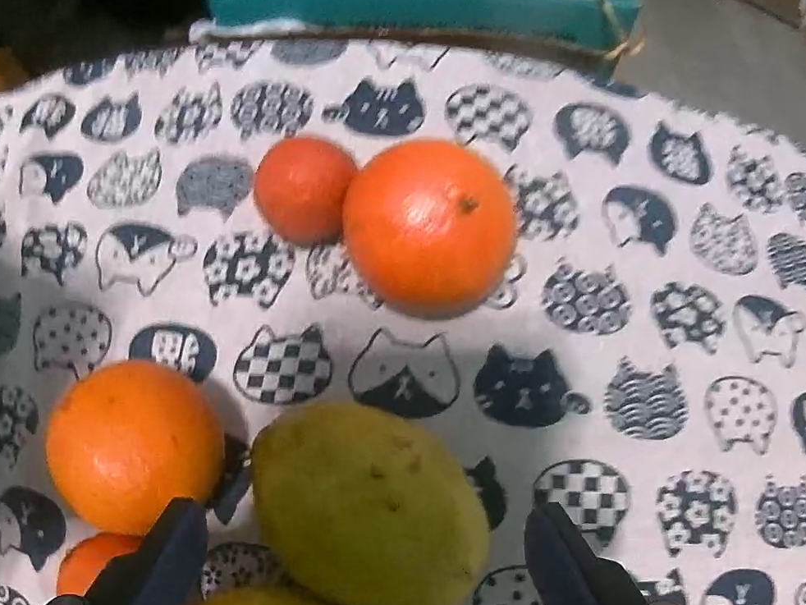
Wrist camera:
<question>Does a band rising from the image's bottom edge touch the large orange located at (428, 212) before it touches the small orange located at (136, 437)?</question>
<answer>no</answer>
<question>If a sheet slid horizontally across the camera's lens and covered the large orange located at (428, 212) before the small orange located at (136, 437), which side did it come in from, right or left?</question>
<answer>right</answer>
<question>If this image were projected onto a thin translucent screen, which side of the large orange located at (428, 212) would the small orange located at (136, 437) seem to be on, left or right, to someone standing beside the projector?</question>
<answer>left</answer>
